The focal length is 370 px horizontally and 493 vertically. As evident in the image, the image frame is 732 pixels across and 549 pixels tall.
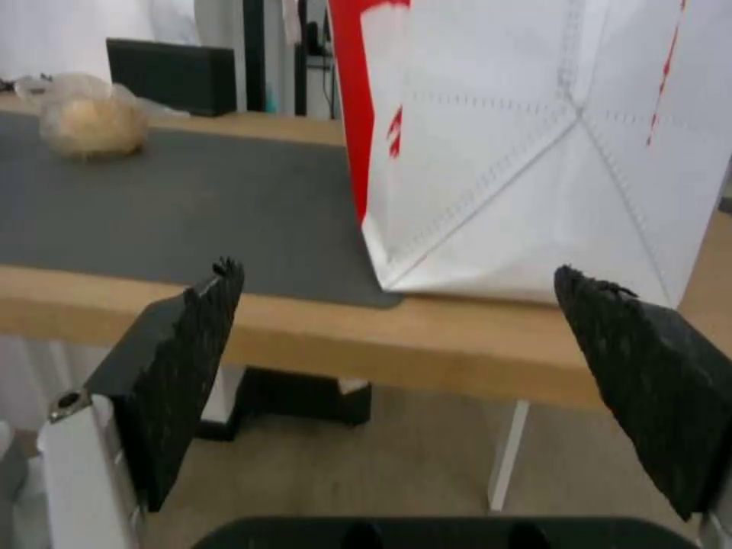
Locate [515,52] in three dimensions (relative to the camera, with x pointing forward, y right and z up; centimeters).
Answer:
(20.4, 8.2, 9.2)

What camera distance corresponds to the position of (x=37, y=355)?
102.7cm

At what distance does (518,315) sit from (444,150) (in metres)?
0.100

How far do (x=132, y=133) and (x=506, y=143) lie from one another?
1.537ft

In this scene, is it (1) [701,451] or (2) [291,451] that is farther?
(2) [291,451]

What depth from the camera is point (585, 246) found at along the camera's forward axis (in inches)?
8.99

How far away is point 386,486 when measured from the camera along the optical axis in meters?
1.133

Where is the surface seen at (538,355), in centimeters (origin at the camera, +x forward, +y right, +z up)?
(22.6, 10.5, -3.7)

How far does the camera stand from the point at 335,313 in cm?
24.9

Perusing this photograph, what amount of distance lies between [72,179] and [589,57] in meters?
0.500

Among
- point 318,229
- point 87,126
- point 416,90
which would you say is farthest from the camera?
point 87,126

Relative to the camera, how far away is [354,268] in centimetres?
29.3

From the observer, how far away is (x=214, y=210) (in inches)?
14.89

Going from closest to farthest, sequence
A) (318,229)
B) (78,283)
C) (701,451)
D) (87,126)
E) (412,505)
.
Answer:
(701,451) → (78,283) → (318,229) → (87,126) → (412,505)

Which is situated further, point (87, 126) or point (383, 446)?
point (383, 446)

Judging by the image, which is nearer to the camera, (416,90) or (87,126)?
(416,90)

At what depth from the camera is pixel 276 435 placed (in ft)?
4.029

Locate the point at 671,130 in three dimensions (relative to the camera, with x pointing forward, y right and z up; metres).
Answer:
(0.208, 0.172, 0.061)

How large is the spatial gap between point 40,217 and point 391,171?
337 millimetres

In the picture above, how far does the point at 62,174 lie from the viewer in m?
0.424

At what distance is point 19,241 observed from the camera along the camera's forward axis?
30.7 centimetres

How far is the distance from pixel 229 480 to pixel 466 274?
3.565 feet

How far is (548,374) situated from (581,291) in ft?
0.420
